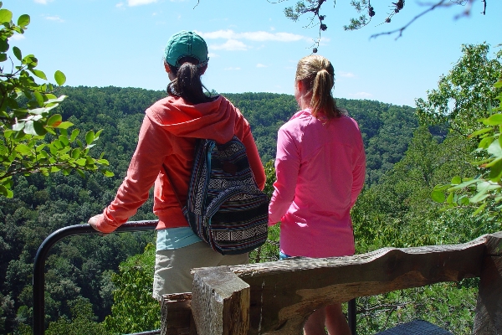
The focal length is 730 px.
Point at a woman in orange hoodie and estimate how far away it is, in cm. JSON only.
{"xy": [176, 162], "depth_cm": 274.6}
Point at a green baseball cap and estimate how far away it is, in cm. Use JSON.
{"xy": [186, 48], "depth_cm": 282.9}
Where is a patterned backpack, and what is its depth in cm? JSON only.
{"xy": [226, 198], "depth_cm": 265.8}
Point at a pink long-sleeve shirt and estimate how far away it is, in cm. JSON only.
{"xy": [317, 184], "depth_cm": 299.0}
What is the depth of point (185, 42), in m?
2.826
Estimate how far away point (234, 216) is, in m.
2.686
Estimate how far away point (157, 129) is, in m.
2.680
